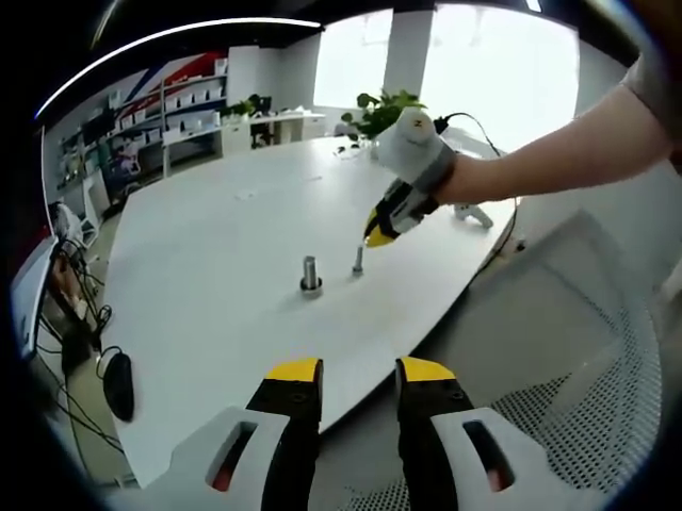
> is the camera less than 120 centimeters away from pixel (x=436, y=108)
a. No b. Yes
a
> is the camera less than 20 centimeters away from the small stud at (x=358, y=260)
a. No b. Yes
a
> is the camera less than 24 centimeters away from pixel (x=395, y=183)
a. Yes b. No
b
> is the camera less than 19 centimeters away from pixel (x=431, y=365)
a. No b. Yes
b
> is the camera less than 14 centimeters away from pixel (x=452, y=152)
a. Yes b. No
b
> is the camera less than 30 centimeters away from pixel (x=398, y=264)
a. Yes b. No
b
